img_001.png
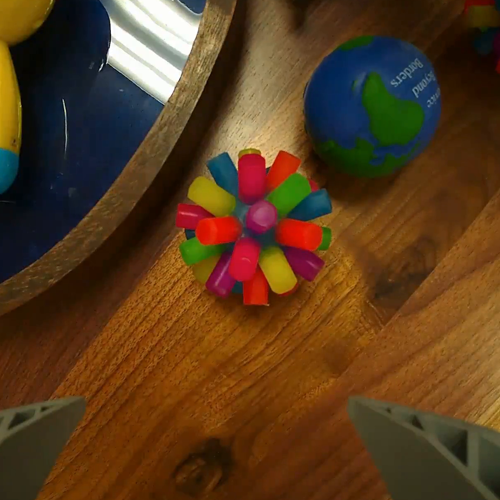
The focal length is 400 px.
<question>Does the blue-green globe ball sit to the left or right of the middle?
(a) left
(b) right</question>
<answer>b</answer>
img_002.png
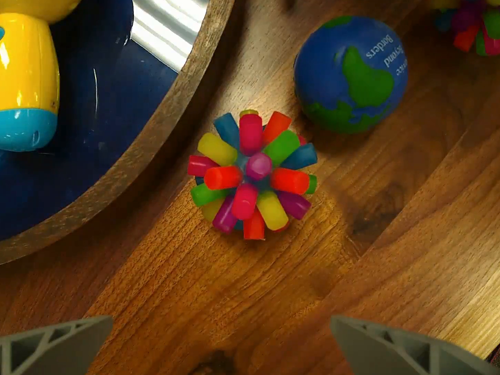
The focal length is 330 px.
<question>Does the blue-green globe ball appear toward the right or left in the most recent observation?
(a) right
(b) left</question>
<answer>a</answer>
